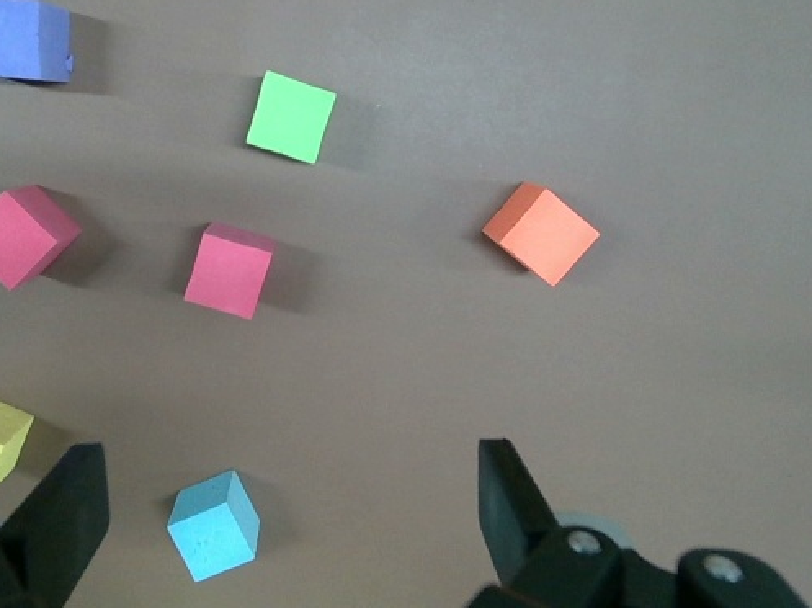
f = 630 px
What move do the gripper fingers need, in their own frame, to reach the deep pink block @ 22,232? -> Your fingertips get to the deep pink block @ 22,232 if you move the hand 24.1 cm to the left, 0.7 cm up and 35.5 cm forward.
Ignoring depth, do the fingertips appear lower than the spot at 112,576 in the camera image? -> No.
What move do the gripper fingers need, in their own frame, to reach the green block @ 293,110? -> Your fingertips get to the green block @ 293,110 if you move the hand 1.9 cm to the left, 10.5 cm up and 35.2 cm forward.
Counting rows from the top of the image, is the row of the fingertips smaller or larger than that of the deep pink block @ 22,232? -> The row number is larger for the fingertips.
